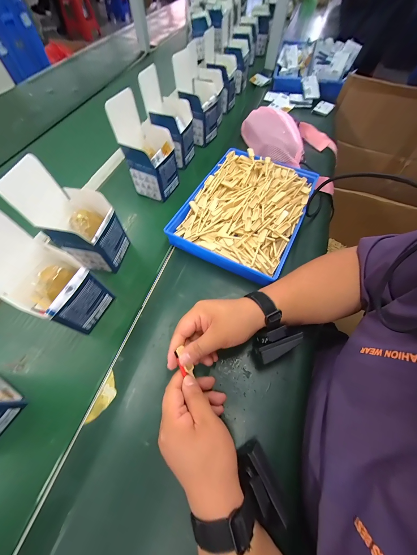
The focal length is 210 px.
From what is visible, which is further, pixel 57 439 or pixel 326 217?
pixel 326 217

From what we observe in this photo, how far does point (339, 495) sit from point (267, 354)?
0.143m

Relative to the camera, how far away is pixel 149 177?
45.4 cm

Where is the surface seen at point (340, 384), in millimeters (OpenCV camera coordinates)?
(162, 132, 255)

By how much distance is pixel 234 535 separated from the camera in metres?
0.182

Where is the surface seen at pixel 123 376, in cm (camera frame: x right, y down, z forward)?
(-13.2, 15.5, 32.1)

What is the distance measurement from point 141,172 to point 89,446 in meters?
0.492

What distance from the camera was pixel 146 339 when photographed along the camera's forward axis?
1.139 ft

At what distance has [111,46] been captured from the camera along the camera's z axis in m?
0.888

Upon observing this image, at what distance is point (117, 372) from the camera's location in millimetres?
322

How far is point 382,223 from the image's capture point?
811mm

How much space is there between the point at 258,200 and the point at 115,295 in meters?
0.343

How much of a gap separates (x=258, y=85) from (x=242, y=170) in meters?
0.606

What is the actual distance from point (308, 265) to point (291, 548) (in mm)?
343

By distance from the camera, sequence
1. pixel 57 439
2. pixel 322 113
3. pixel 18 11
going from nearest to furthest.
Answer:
pixel 57 439 < pixel 322 113 < pixel 18 11

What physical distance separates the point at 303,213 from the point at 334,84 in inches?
25.07

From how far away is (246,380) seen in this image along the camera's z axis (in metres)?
0.318

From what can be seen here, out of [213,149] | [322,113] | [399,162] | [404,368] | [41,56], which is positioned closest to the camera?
[404,368]

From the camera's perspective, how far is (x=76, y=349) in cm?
39.2

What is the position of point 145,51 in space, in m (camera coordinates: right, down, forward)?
(-0.287, -1.038, 0.946)

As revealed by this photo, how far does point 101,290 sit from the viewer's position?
342 millimetres

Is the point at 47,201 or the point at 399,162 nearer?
the point at 47,201

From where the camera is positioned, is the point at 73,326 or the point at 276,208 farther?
the point at 276,208
